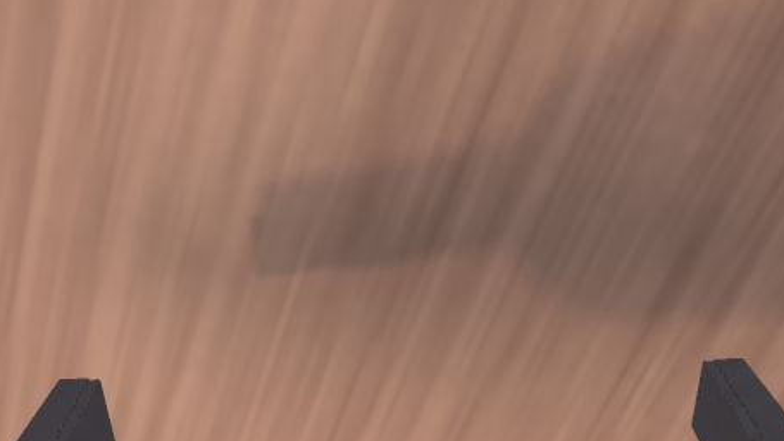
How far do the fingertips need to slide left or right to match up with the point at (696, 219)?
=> Looks like 6.4 cm to the right.
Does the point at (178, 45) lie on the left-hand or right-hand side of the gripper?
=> I'm going with left.
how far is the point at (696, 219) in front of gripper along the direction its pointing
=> Roughly 5.0 cm.
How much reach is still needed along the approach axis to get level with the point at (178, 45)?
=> Close to 5.4 cm.
